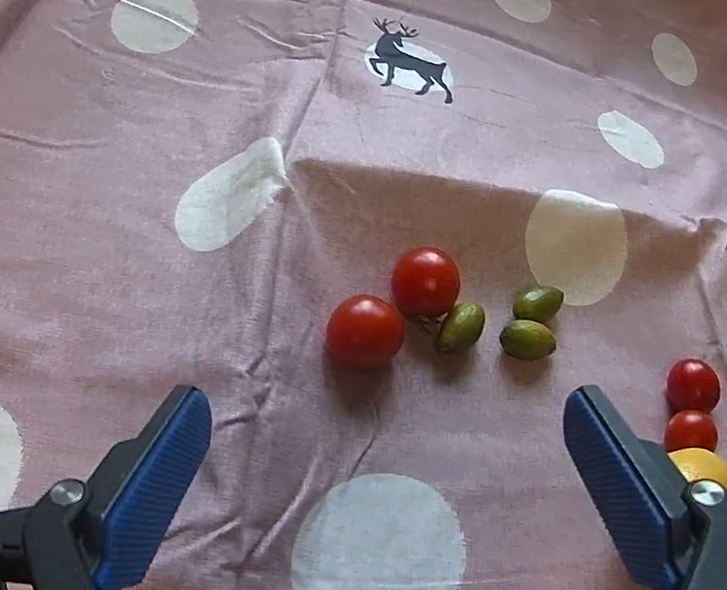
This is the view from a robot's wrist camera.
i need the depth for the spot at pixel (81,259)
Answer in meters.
Maybe 0.21 m.
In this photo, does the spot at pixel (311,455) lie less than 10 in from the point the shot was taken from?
yes
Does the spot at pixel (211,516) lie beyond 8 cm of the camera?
yes
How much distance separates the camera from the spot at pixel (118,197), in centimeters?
Close to 24 cm.
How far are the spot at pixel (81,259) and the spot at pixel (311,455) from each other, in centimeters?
~14 cm
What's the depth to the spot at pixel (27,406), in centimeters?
That's 17 cm.
